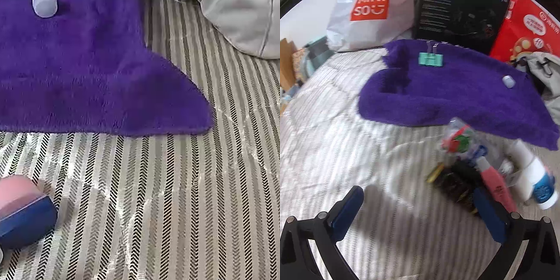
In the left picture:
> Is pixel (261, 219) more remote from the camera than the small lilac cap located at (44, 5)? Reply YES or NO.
NO
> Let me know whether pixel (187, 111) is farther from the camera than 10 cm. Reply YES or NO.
YES
